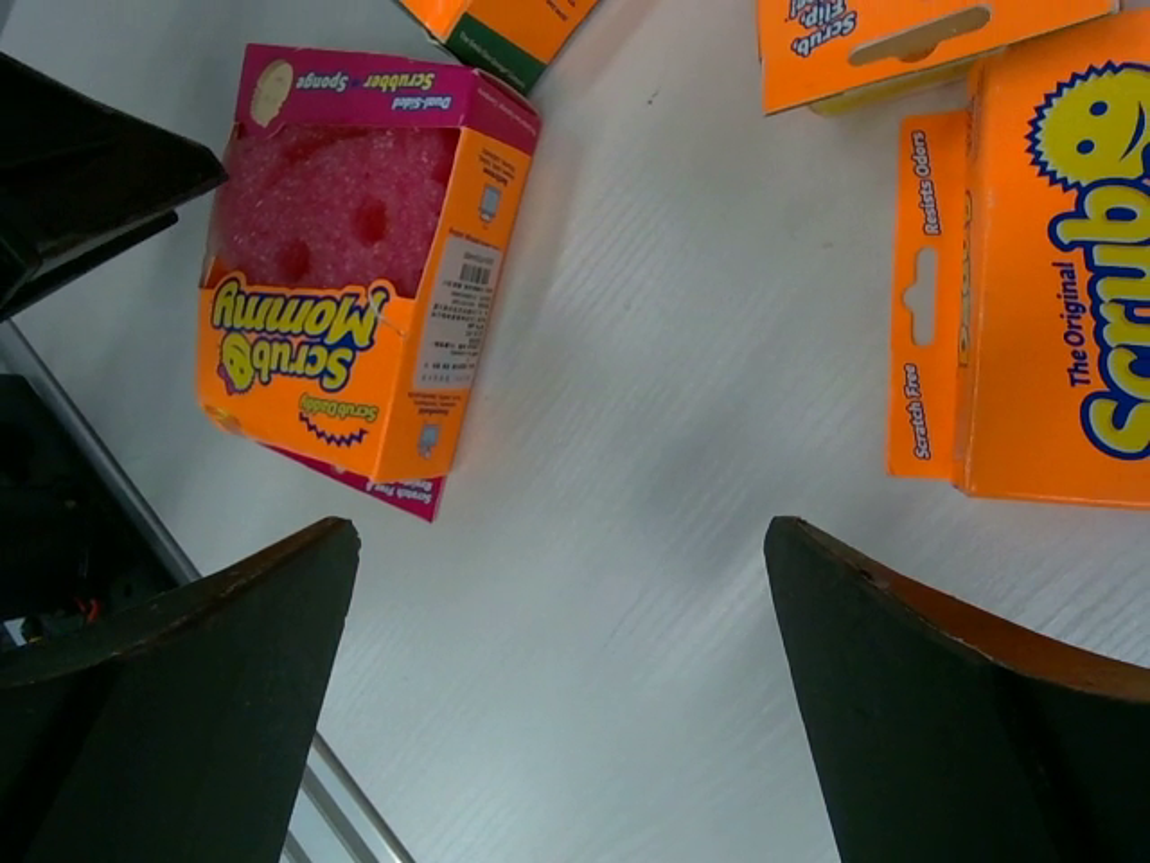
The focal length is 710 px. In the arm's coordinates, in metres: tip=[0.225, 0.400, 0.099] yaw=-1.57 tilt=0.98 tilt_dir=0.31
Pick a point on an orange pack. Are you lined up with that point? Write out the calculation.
Orange pack: at (1061, 270)
Where the gripper would land if lowered straight down: (667, 510)
Error right in the image ≈ 0.098 m
Error up in the image ≈ 0.055 m
Image right, in the arm's axes = (cos(yaw), sin(yaw)) = (cos(-1.57), sin(-1.57)) = (0.001, -1.000)
Image up, in the arm's axes = (-sin(yaw), cos(yaw)) = (1.000, 0.001)
Move = error right × image right + error up × image up = 0.098 × (0.001, -1.000) + 0.055 × (1.000, 0.001) = (0.055, -0.098) m
Target = tip + move = (0.225, 0.400) + (0.055, -0.098) = (0.280, 0.302) m
Distance to move = √(0.055² + (-0.098)²) = 0.112 m
Lined up (within 0.02 m)? 0.112 ≥ 0.02, so no
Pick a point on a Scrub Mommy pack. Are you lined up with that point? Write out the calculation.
Scrub Mommy pack: at (351, 270)
Where the gripper would land if lowered straight down: (667, 510)
Error right in the image ≈ -0.093 m
Error up in the image ≈ 0.077 m
Image right, in the arm's axes = (cos(yaw), sin(yaw)) = (cos(-1.57), sin(-1.57)) = (0.001, -1.000)
Image up, in the arm's axes = (-sin(yaw), cos(yaw)) = (1.000, 0.001)
Move = error right × image right + error up × image up = -0.093 × (0.001, -1.000) + 0.077 × (1.000, 0.001) = (0.077, 0.093) m
Target = tip + move = (0.225, 0.400) + (0.077, 0.093) = (0.302, 0.493) m
Distance to move = √(0.077² + 0.093²) = 0.121 m
Lined up (within 0.02 m)? 0.121 ≥ 0.02, so no
